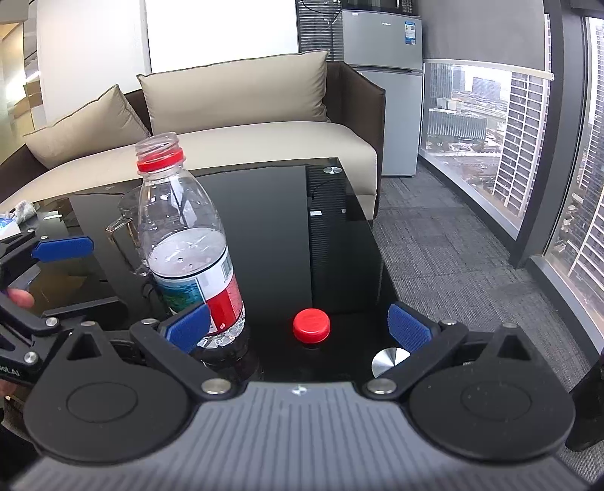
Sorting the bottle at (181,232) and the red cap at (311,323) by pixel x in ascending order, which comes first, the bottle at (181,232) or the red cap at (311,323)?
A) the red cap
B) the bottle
B
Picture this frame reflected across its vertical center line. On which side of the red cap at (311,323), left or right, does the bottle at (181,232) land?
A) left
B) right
B
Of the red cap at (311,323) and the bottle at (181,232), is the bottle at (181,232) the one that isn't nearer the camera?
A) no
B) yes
A
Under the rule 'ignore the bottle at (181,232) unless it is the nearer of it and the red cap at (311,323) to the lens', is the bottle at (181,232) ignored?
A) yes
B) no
B
